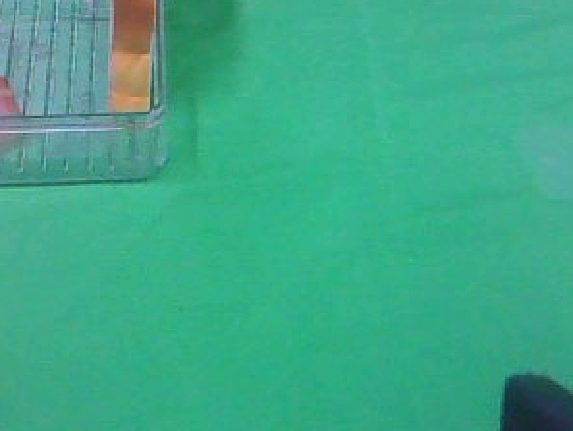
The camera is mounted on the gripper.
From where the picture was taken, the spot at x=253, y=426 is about 38 centimetres away.
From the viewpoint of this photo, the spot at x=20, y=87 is 49 centimetres away.
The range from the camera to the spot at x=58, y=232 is 43 centimetres.
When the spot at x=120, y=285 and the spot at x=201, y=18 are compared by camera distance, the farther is the spot at x=201, y=18.
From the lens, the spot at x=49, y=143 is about 44 centimetres away.
